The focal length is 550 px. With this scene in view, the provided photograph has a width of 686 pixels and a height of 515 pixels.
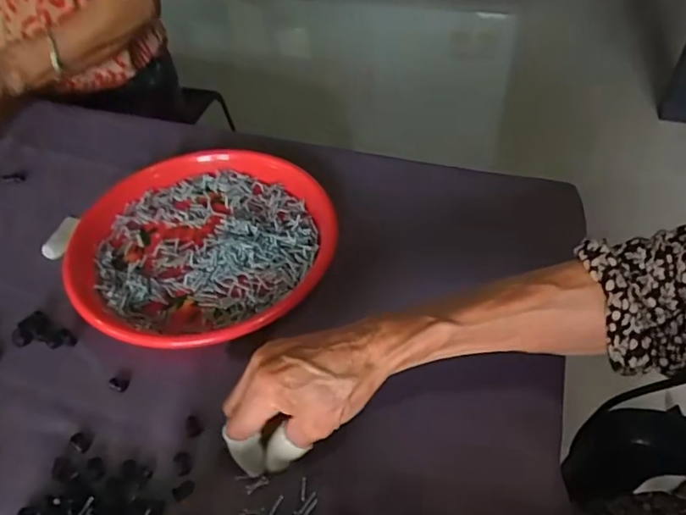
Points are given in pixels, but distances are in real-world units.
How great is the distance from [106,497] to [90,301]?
0.162m

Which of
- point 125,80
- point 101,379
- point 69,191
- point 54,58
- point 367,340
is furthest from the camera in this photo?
point 125,80

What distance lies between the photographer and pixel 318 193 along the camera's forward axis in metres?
0.542

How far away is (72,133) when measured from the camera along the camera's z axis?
2.117 feet

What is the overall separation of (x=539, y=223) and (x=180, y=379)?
0.355 meters

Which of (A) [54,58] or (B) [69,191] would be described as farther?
(A) [54,58]

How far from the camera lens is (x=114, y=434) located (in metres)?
0.403

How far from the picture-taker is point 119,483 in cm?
37.8

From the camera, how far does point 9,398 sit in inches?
16.76

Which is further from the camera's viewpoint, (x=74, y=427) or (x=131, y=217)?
(x=131, y=217)

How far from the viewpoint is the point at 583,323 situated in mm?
346

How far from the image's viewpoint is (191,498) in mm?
371

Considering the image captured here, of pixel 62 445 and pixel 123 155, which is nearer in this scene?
pixel 62 445

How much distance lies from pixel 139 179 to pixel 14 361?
0.208 m

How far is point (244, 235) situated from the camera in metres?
0.510

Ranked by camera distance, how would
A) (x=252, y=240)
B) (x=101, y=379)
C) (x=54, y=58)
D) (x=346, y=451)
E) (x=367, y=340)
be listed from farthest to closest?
(x=54, y=58) > (x=252, y=240) > (x=101, y=379) > (x=346, y=451) > (x=367, y=340)

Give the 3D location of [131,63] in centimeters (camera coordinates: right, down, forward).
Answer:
(-30.6, -28.0, 79.8)

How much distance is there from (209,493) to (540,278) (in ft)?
0.867

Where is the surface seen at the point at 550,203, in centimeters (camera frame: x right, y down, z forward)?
(20.2, -5.2, 53.5)

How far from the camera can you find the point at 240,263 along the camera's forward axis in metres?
0.493

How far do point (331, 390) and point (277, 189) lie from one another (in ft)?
0.938

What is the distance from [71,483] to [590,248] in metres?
0.380

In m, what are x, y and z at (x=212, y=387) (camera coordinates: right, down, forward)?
(-0.101, 0.100, 0.423)
